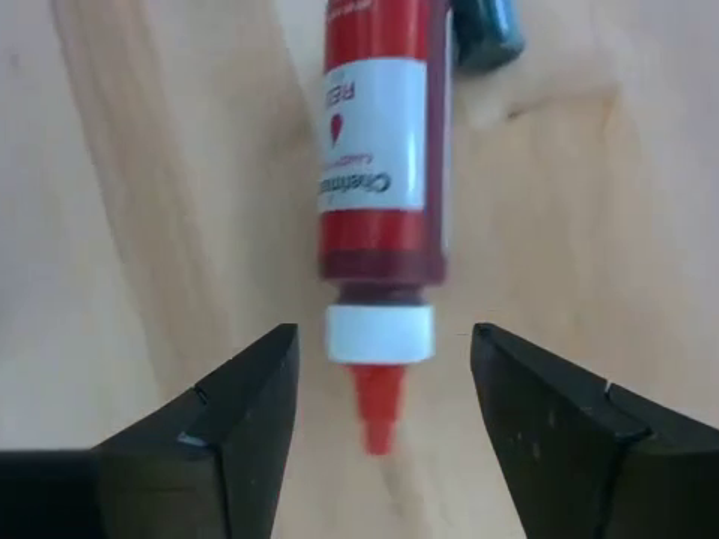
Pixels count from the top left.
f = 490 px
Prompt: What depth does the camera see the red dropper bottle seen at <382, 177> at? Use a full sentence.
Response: The estimated depth of the red dropper bottle seen at <382, 177> from the camera is 115 mm.

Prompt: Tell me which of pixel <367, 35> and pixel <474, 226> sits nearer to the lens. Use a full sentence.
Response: In the comparison between pixel <367, 35> and pixel <474, 226>, the closer to the camera is pixel <367, 35>.

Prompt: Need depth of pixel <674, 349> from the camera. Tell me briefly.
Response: In camera coordinates, pixel <674, 349> has a depth of 137 mm.

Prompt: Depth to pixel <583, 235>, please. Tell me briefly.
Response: Along the camera's viewing axis, pixel <583, 235> is 141 mm out.

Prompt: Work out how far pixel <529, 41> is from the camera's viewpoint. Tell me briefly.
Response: Pixel <529, 41> sits 146 mm from the camera.

